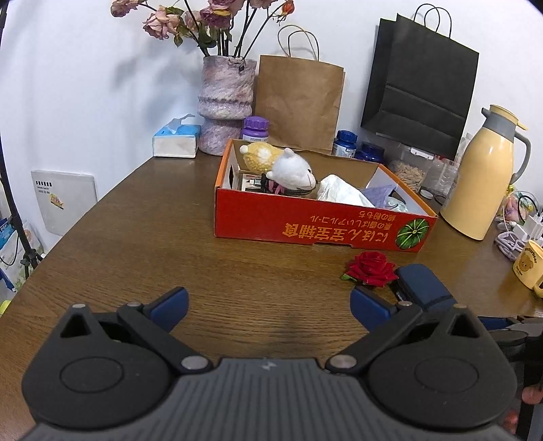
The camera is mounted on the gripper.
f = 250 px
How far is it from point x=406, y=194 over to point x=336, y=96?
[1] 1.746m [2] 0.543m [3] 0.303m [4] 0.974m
[3] 0.303m
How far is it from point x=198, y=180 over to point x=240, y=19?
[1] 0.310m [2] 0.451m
[2] 0.451m
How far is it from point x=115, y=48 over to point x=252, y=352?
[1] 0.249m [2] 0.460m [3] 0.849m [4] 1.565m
[3] 0.849m
